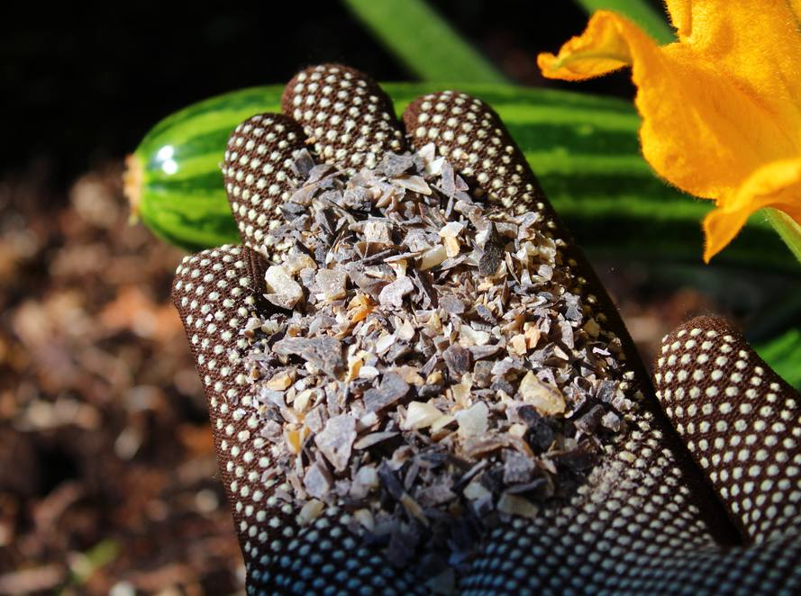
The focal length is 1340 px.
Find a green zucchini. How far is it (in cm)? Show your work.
Position in the image: (536, 123)
Edge pixels: (135, 155), (766, 222)
Span in pixels = sqrt((766 - 135)^2 + (222 - 155)^2) = 635 px
Real span: about 21.0 cm
Depth = focal length * real span / span in pixels = 1340 * 21.0 / 635 = 44.3 cm
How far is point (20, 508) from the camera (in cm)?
52.0
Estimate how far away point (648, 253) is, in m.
0.458
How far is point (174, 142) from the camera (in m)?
0.437
